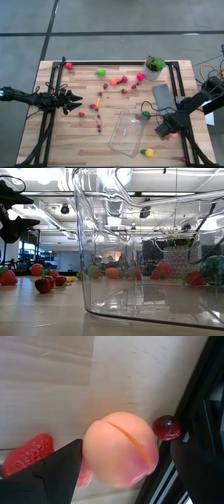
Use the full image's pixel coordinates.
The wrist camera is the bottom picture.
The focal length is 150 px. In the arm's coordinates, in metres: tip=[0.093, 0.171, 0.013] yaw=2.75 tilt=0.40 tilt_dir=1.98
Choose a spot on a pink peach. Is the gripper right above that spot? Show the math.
Pink peach: pixel (120, 450)
Spot straight below the gripper: (131, 445)
Error right in the image ≈ -0.012 m
Error up in the image ≈ 0.009 m (measured parallel to the ground, though from here the point appears below the landing spot)
Image right, in the arm's axes = (cos(yaw), sin(yaw)) = (cos(2.75), sin(2.75)) = (-0.924, 0.382)
Image up, in the arm's axes = (-sin(yaw), cos(yaw)) = (-0.382, -0.924)
Move = error right * image right + error up * image up = -0.012 * (-0.924, 0.382) + 0.009 * (-0.382, -0.924) = (0.008, -0.013) m
Goal = tip + move = (0.093, 0.171) + (0.008, -0.013) = (0.101, 0.158) m
Distance to move = sqrt(0.008^2 + (-0.013)^2) = 0.015 m
Lined up (within 0.02 m)? 0.015 < 0.02, so yes
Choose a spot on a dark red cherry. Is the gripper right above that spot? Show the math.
Dark red cherry: pixel (166, 427)
Spot straight below the gripper: (131, 445)
Error right in the image ≈ 0.036 m
Error up in the image ≈ 0.000 m
Image right, in the arm's axes = (cos(yaw), sin(yaw)) = (cos(2.75), sin(2.75)) = (-0.924, 0.382)
Image up, in the arm's axes = (-sin(yaw), cos(yaw)) = (-0.382, -0.924)
Move = error right * image right + error up * image up = 0.036 * (-0.924, 0.382) + 0.000 * (-0.382, -0.924) = (-0.033, 0.014) m
Goal = tip + move = (0.093, 0.171) + (-0.033, 0.014) = (0.060, 0.185) m
Distance to move = sqrt((-0.033)^2 + 0.014^2) = 0.036 m
Lined up (within 0.02 m)? 0.036 >= 0.02, so no
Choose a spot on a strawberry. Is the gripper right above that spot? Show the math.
Strawberry: pixel (27, 454)
Spot straight below the gripper: (131, 445)
Error right in the image ≈ -0.069 m
Error up in the image ≈ 0.004 m
Image right, in the arm's axes = (cos(yaw), sin(yaw)) = (cos(2.75), sin(2.75)) = (-0.924, 0.382)
Image up, in the arm's axes = (-sin(yaw), cos(yaw)) = (-0.382, -0.924)
Move = error right * image right + error up * image up = -0.069 * (-0.924, 0.382) + 0.004 * (-0.382, -0.924) = (0.062, -0.030) m
Goal = tip + move = (0.093, 0.171) + (0.062, -0.030) = (0.155, 0.141) m
Distance to move = sqrt(0.062^2 + (-0.030)^2) = 0.069 m
Lined up (within 0.02 m)? 0.069 >= 0.02, so no
